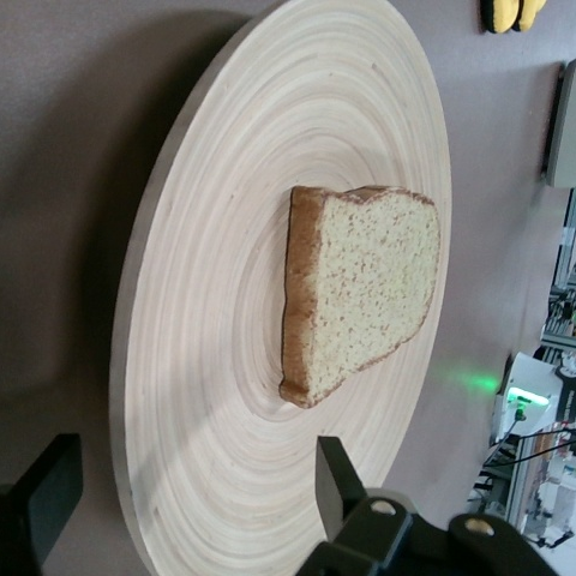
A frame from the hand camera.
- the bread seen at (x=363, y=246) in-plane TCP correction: 8.5 centimetres to the right / 8.0 centimetres up.
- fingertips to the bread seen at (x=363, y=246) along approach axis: 10.0 centimetres.
